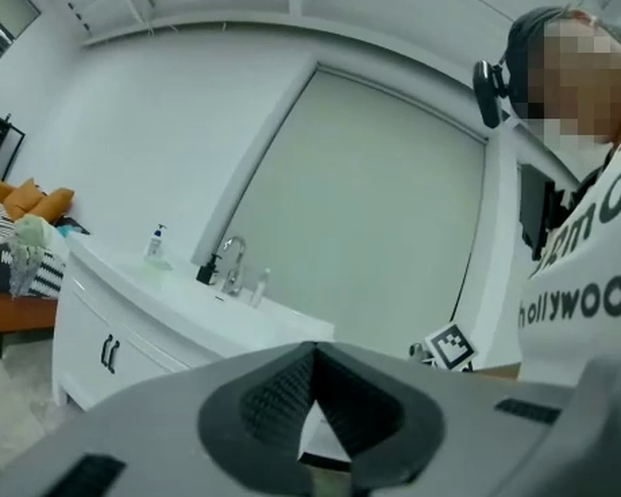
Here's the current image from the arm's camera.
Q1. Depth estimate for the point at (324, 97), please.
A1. 130.0 centimetres

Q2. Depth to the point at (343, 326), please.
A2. 113.0 centimetres

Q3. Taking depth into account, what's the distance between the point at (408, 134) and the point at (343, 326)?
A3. 139.6 centimetres

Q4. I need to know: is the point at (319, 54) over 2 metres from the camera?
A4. nope

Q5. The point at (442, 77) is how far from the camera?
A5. 115.1 centimetres

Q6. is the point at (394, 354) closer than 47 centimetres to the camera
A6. nope

